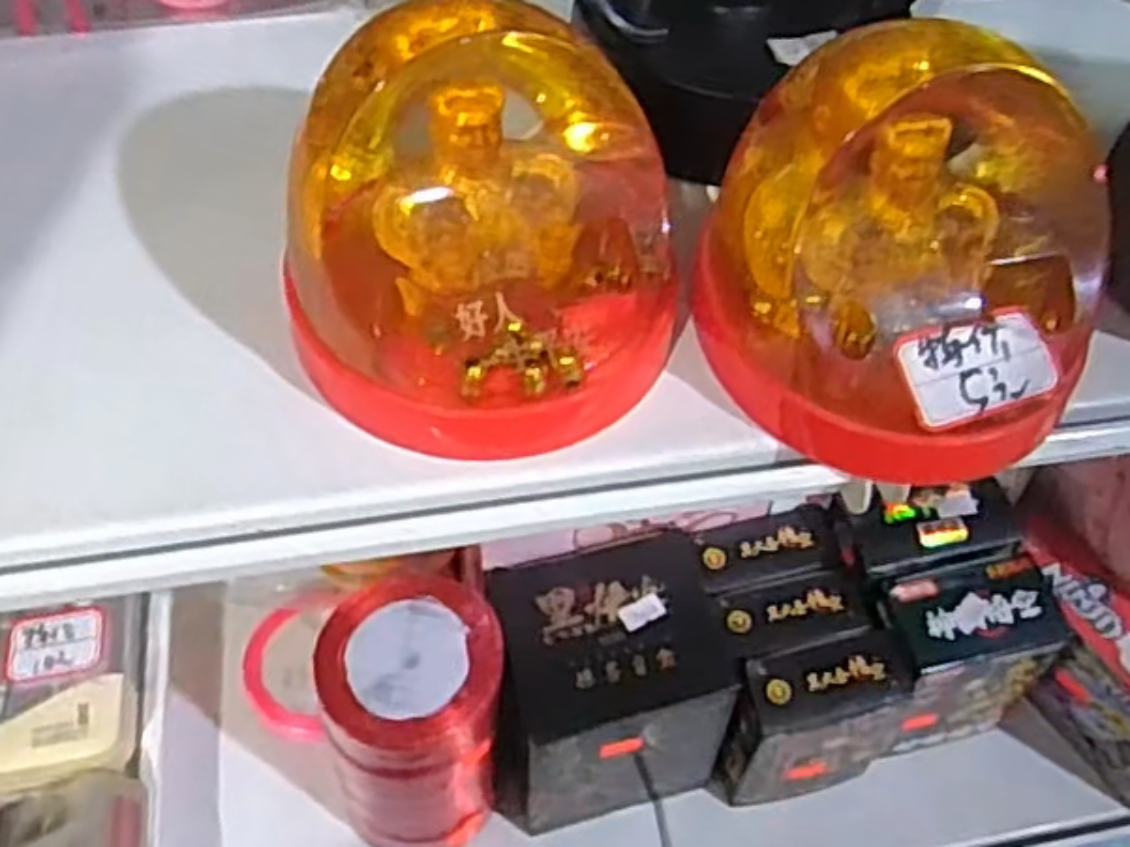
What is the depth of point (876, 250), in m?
0.224
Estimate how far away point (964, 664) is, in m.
0.583
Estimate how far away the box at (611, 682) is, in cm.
58.2
